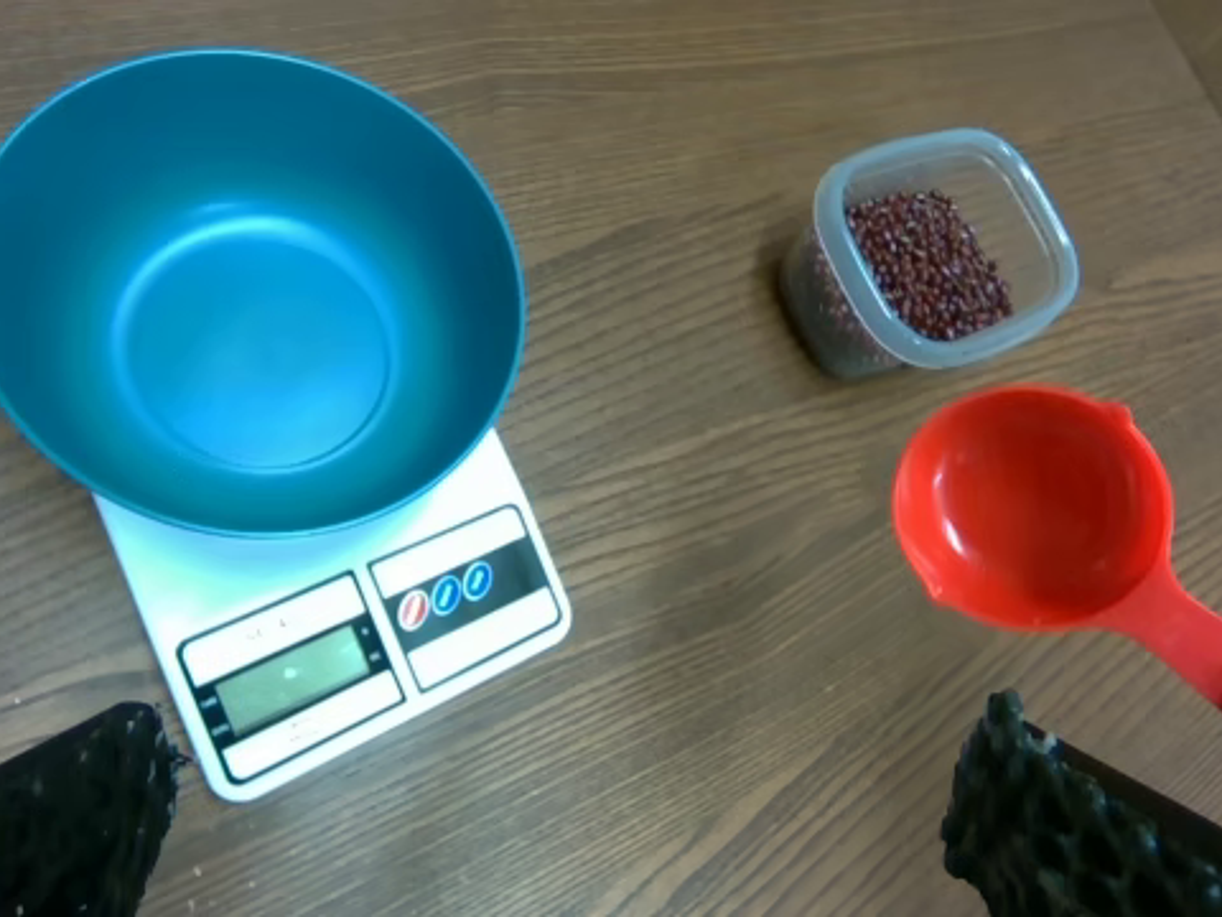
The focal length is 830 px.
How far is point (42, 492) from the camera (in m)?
0.310
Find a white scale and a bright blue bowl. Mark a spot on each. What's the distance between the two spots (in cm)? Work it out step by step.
White scale: pixel (329, 632), depth ≈ 31.4 cm
Bright blue bowl: pixel (245, 284), depth ≈ 32.2 cm
Offset in the image plane ≈ 13.9 cm
Depth offset = 32.2 - 31.4 = 0.8 cm
Straight-line distance = √(offset in the image plane² + depth offset²) = √(13.9² + 0.8²) = 13.9 cm
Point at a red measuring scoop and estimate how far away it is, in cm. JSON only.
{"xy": [1029, 492], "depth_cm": 22.0}
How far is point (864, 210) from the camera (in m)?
0.455
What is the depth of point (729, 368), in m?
0.442
